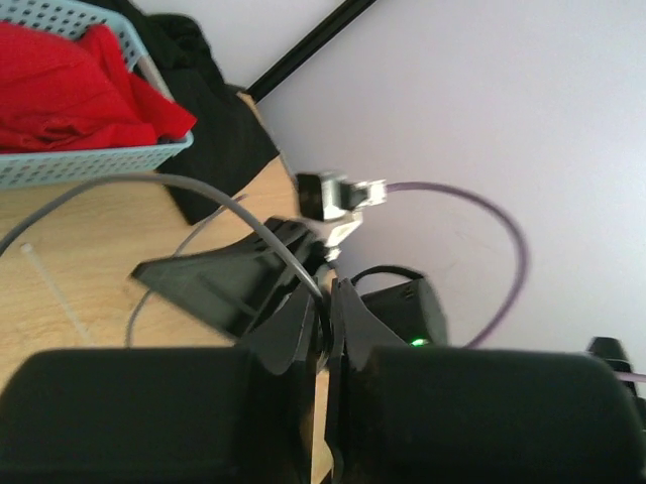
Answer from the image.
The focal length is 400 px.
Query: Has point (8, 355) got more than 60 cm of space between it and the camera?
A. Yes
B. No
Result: B
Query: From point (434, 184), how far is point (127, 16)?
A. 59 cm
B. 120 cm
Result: A
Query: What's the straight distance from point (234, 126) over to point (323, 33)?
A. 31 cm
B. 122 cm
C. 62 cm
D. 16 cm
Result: A
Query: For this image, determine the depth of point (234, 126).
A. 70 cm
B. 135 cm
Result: A
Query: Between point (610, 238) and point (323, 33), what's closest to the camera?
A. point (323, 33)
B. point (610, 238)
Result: B
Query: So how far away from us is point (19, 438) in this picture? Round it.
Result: 3 cm.
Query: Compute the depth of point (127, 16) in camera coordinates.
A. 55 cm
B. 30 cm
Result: A
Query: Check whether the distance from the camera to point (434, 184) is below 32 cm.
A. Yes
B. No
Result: B
